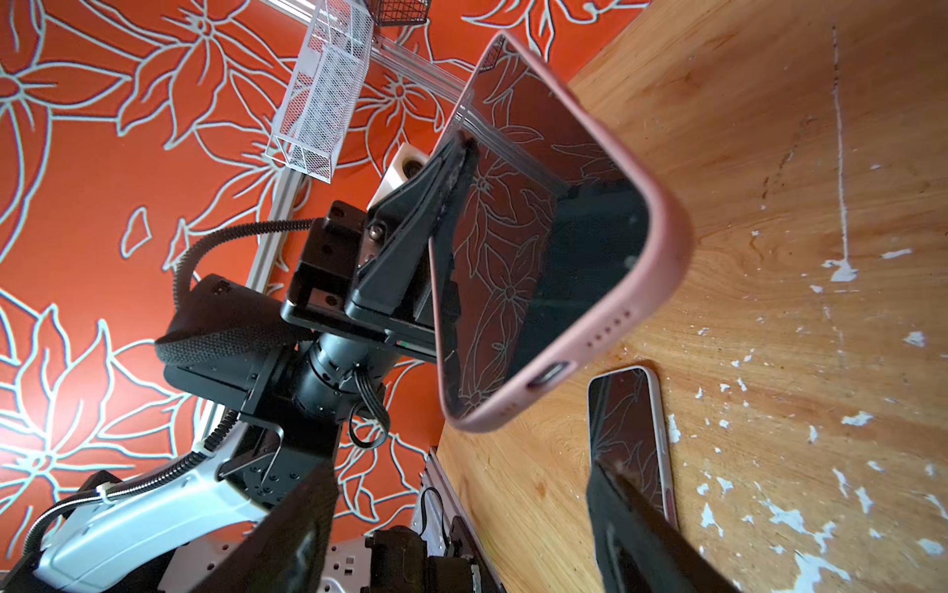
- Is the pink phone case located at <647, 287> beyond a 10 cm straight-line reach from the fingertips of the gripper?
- no
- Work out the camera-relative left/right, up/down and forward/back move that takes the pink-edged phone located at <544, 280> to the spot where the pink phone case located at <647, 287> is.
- 1.1 cm right / 0.1 cm down / 2.1 cm back
